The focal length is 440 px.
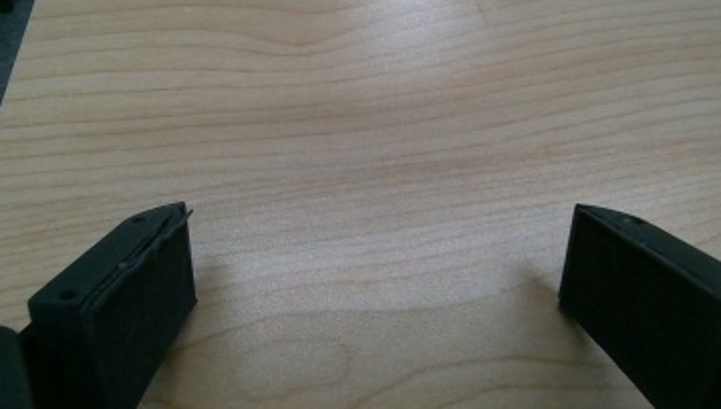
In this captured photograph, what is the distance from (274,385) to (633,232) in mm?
75

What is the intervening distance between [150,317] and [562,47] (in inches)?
5.42

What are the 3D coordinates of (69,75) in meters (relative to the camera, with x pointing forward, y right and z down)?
(0.126, -0.088, -0.039)

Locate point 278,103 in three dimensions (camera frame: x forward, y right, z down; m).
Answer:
(0.124, -0.024, -0.029)

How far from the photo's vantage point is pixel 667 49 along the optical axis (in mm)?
140

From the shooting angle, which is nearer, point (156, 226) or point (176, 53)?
point (156, 226)

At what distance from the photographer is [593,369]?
9.6 centimetres

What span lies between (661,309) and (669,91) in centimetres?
9.1

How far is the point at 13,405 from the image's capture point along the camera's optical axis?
0.157 ft

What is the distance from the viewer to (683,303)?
66 millimetres

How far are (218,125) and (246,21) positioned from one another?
42 mm

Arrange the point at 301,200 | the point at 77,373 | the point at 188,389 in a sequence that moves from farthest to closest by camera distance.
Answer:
1. the point at 301,200
2. the point at 188,389
3. the point at 77,373

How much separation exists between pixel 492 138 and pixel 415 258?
0.04m

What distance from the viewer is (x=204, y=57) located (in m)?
0.13

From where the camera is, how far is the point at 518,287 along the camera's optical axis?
10.4 centimetres

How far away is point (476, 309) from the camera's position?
0.10 m

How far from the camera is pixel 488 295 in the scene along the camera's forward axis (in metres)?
0.10

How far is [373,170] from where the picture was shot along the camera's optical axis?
11.6 centimetres

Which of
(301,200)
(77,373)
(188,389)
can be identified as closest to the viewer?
(77,373)

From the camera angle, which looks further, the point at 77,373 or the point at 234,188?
the point at 234,188

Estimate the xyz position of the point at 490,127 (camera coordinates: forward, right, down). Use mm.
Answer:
(124, 36, -21)

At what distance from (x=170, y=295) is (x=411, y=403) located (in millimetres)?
54
